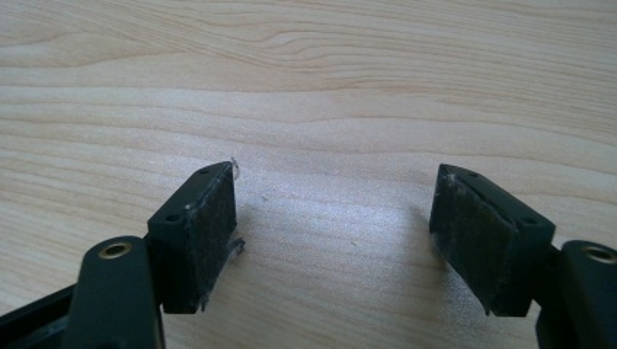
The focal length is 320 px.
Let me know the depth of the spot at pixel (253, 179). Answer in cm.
It's about 11.1 centimeters away.
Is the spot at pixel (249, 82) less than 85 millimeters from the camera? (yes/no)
no
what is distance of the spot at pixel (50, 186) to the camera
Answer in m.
That's 0.110 meters.
